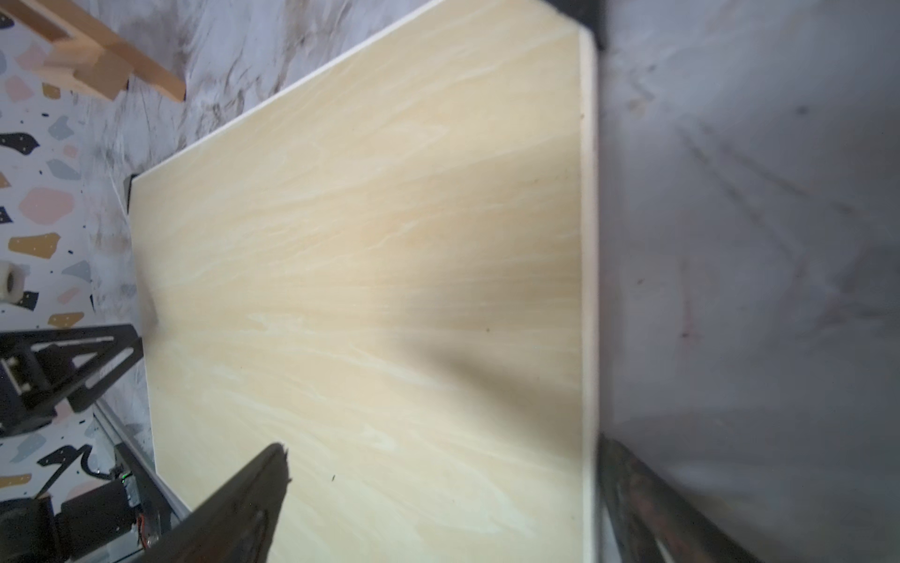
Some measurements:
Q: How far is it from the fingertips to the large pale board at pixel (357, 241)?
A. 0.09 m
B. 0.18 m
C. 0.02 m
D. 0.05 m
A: A
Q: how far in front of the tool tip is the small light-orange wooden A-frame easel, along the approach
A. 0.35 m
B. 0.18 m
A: B
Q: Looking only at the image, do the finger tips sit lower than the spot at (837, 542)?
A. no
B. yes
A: A
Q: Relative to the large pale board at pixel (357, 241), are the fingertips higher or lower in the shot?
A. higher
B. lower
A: B
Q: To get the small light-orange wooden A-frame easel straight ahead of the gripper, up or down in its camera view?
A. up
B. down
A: A
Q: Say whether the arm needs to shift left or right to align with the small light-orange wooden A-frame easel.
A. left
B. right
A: A
